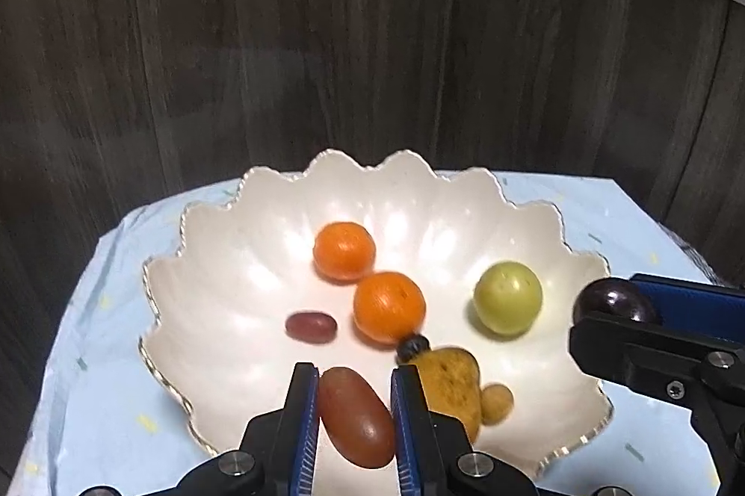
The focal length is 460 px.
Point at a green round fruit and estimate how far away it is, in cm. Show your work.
Pixel: (507, 297)
Endpoints: (488, 328), (528, 268)
Size in pixels = √((528 - 488)² + (328 - 268)²) = 72 px
Actual size ≈ 4.7 cm
Distance = focal length · actual size / size in pixels = 460 · 4.7 / 72 = 30.0 cm
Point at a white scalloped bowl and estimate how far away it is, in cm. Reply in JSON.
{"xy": [241, 270], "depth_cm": 31.6}
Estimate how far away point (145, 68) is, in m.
0.39
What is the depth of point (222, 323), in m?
0.29
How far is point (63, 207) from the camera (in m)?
0.40
